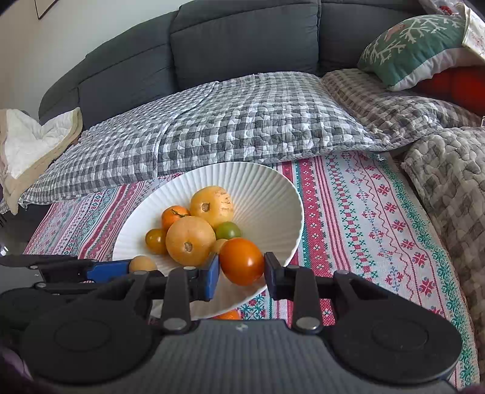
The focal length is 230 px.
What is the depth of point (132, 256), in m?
0.229
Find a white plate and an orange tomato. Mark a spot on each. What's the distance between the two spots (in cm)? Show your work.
White plate: pixel (268, 207), depth ≈ 24.0 cm
Orange tomato: pixel (241, 260), depth ≈ 13.3 cm
Gap in the image plane ≈ 4.3 cm
Depth gap = 24.0 - 13.3 = 10.7 cm
Total distance = sqrt(gap in the image plane^2 + depth gap^2) = sqrt(4.3^2 + 10.7^2) = 11.5 cm
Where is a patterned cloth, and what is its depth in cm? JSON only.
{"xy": [366, 223], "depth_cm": 22.0}
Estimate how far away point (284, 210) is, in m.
0.219
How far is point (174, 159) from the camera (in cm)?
38.4
